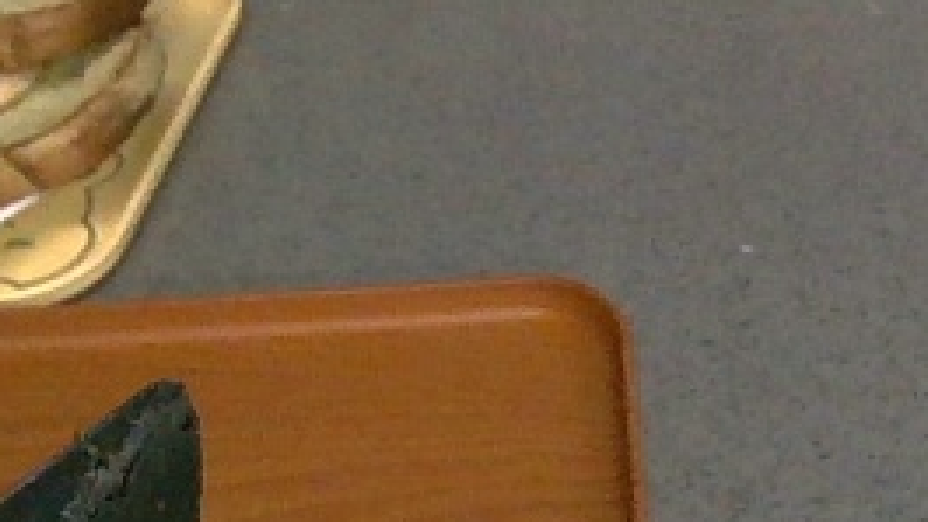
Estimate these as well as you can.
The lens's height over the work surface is 31.8 cm.
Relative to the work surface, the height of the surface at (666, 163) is 0.0 cm.
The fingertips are 24.3 cm off the work surface.
